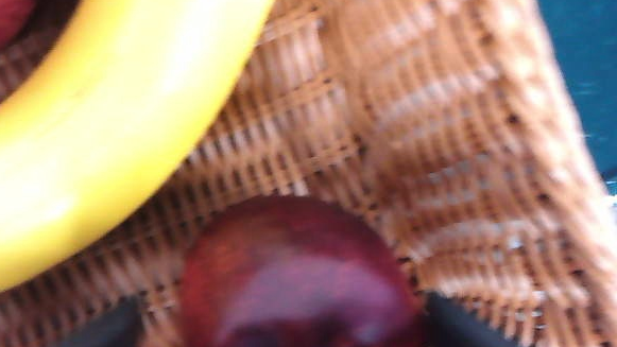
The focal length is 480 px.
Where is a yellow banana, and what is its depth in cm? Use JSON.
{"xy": [107, 115], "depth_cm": 11.3}
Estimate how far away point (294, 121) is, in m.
0.160
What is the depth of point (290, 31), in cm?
15.8
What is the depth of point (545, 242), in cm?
12.0
